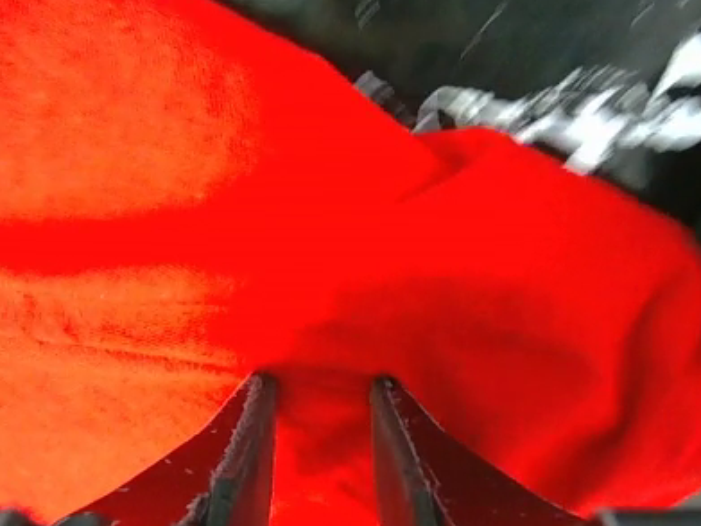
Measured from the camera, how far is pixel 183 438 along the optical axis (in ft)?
0.50

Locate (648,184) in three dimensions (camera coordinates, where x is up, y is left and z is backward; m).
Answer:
(0.015, -0.056, -0.134)

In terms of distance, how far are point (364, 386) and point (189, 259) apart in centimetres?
4.5

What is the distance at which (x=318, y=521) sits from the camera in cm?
16.4

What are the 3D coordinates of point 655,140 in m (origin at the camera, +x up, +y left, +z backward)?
(0.022, -0.056, -0.131)

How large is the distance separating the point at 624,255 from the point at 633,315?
0.042ft

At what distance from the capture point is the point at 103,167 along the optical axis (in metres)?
0.13

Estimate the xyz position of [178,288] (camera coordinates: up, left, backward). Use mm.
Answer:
(-5, 34, -137)

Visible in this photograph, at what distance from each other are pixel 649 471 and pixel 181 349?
101mm

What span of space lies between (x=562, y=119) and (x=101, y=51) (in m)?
0.08

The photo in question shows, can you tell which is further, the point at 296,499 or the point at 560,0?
the point at 296,499

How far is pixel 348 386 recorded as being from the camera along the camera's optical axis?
0.485ft

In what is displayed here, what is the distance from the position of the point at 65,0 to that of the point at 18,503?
0.12 meters

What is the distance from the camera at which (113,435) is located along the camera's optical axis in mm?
154

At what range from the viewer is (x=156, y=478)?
3.53 inches

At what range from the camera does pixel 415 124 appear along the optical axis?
0.13 m

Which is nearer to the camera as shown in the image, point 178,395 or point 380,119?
point 380,119

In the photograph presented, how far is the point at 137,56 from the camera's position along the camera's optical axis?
0.393 feet

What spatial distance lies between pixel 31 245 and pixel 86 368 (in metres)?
0.03

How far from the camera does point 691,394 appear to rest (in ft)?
0.47
